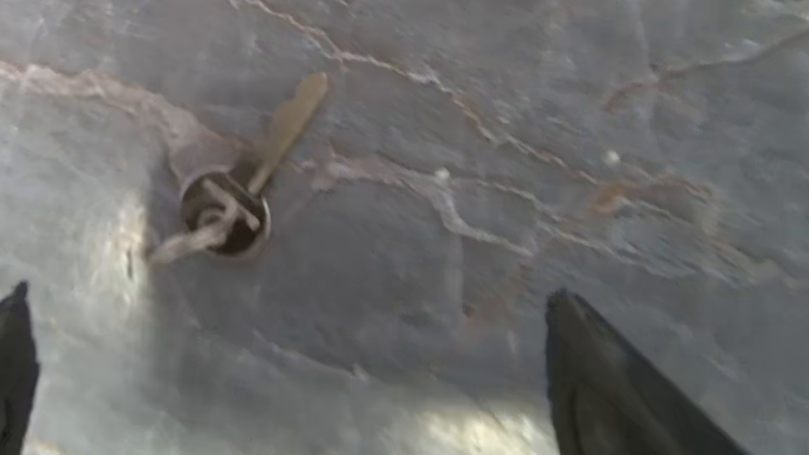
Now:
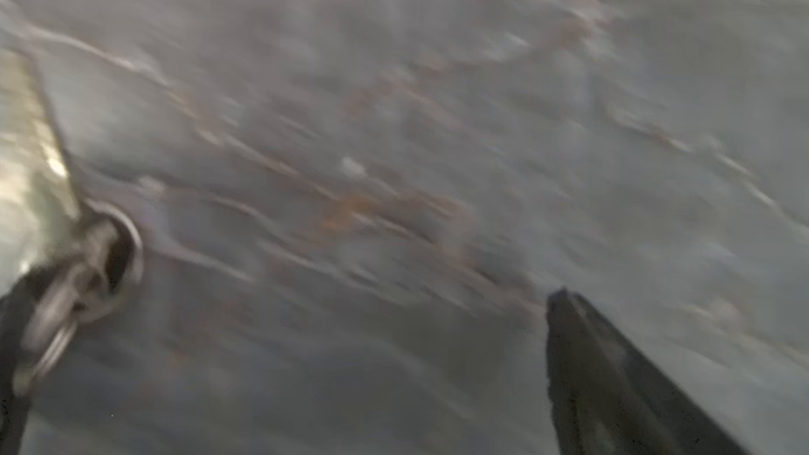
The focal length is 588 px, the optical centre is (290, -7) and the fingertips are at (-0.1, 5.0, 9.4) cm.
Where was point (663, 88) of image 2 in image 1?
out of view
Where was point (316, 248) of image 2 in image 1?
[586, 227]
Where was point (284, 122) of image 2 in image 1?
[550, 121]
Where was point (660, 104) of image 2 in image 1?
out of view
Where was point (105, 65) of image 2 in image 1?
[400, 78]
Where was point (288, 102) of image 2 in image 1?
[552, 104]
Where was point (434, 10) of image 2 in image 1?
[673, 21]
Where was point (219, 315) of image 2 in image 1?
[506, 285]
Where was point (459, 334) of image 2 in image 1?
[722, 304]
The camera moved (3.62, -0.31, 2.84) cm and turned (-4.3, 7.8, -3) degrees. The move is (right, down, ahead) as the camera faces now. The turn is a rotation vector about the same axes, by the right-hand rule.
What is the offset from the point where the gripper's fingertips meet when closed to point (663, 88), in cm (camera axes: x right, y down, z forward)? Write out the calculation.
In image 1: out of view, so can't triangulate
Estimated depth ≈ 10.3 cm
Right of the camera = (x - centre x) · depth / focal length = (663 - 290) · 10.3 / 588 = 6.5 cm
Down from the camera = (y - centre y) · depth / focal length = (88 - (-7)) · 10.3 / 588 = 1.7 cm
Offset = (right, down, depth) - fingertips = (6.5, 1.7, 10.3) - (-0.1, 5.0, 9.4) = (6.6, -3.3, 0.9) cm
Between the fingers? no
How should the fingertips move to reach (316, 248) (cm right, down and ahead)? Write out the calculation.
In image 1: (586, 227)
Lens distortion: small
With the camera's turn undone = (586, 227) rotated by (4.3, -7.8, 3) degrees = (475, 178)
Shift in x = 475 - 316 = 159 px
Pixels from centre = 475 - 290 = 185 px
Depth = (focal length · move right - pixels from centre · move ahead) / shift = (588 · 3.62 - 185 · 2.84) / 159 = (2128.56 - 525.4) / 159 = 1603.16 / 159 = 10.1 cm
Right of the camera ≈ 0.4 cm
Down from the camera ≈ 4.1 cm
Offset = (right, down, depth) - fingertips = (0.4, 4.1, 10.1) - (-0.1, 5.0, 9.4) = (0.5, -0.9, 0.7) cm
Between the fingers? maybe
